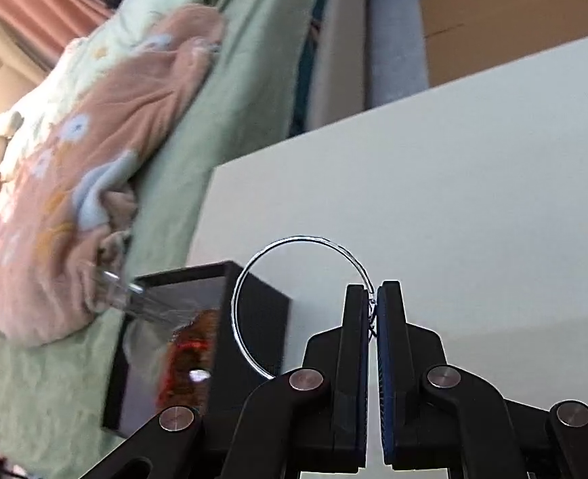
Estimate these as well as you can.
Q1. Taking point (40, 216) as the closer one, how much farther is point (294, 109) (centimetres)? Answer in JSON.
A1. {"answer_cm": 15.0}

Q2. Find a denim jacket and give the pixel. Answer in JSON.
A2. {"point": null}

Q3. For point (54, 258) and point (508, 47), which is farther from the camera? Answer in JSON.
A3. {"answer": "point (508, 47)"}

